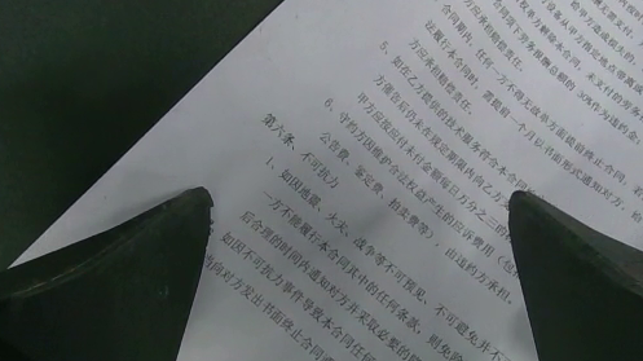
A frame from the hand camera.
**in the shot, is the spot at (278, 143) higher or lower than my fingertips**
higher

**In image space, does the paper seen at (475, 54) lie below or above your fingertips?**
above

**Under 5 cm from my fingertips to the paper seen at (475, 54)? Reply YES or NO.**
NO

